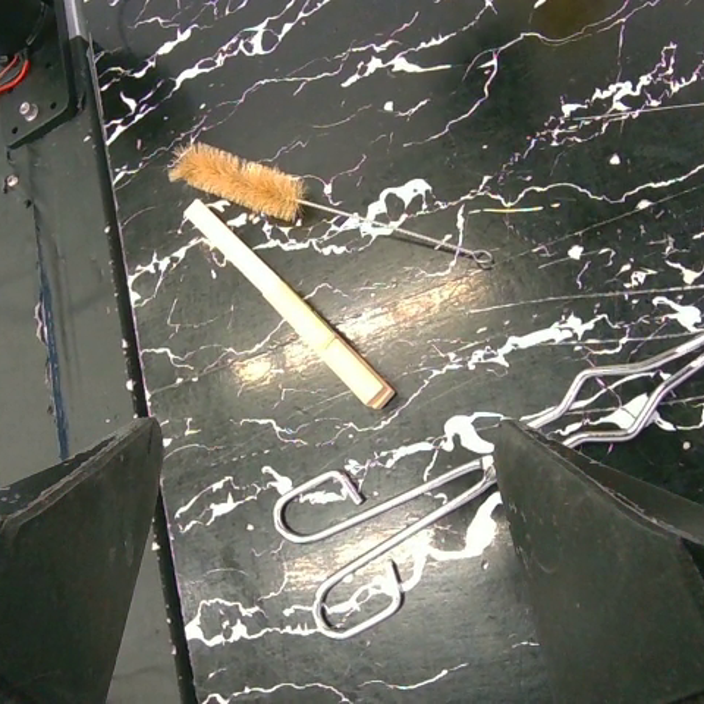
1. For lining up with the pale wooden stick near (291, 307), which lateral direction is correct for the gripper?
left
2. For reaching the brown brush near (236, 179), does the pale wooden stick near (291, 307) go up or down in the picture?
up
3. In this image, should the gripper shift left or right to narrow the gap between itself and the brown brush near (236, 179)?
left
